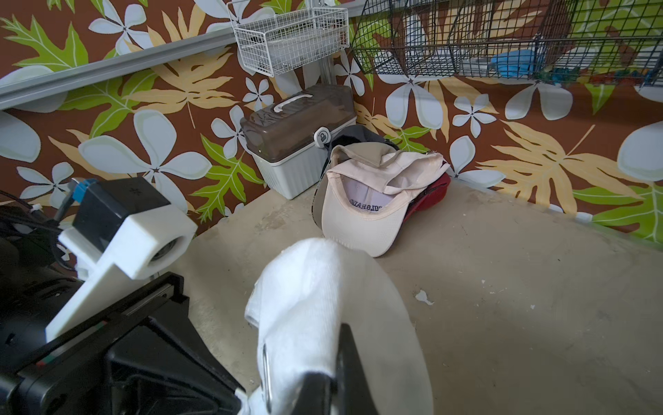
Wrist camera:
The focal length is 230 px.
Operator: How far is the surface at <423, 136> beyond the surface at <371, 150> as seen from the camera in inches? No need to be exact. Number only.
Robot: 5
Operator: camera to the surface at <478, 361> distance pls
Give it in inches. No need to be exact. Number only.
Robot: 13
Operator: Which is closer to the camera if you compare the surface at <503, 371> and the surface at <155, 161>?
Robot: surface at <503, 371>
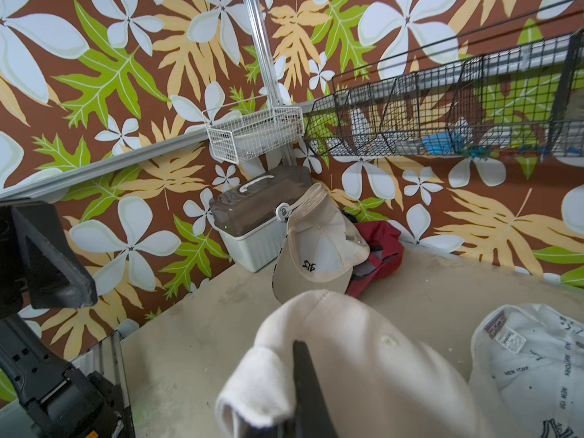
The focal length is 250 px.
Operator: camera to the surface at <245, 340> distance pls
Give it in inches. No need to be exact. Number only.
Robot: 22
